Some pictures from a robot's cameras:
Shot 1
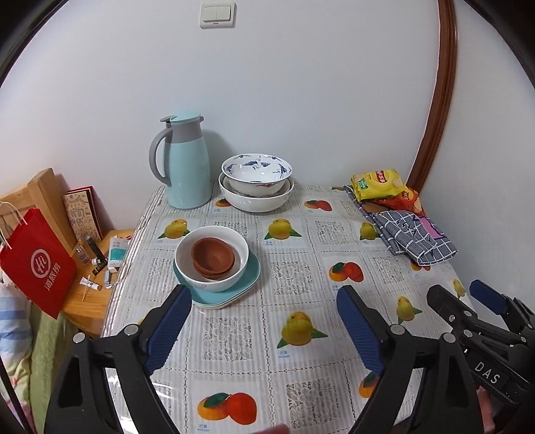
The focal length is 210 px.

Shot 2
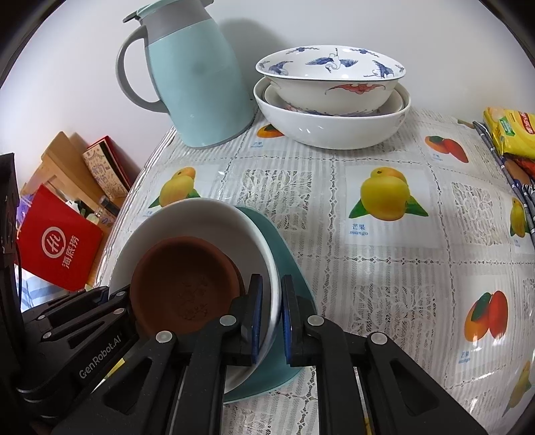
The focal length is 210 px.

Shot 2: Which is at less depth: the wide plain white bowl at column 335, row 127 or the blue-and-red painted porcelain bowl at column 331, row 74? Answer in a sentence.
That's the wide plain white bowl.
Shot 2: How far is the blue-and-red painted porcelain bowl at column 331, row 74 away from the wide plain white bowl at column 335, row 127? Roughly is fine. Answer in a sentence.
I'd say 17 centimetres.
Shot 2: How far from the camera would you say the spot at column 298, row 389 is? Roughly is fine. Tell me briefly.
Depth: 12 centimetres.
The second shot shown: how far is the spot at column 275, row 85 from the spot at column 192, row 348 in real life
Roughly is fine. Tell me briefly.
roughly 23 centimetres
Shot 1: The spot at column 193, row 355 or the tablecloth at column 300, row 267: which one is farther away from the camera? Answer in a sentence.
The tablecloth at column 300, row 267 is the farther one.
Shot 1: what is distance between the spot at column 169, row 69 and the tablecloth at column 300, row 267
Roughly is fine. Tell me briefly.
Roughly 60 centimetres.
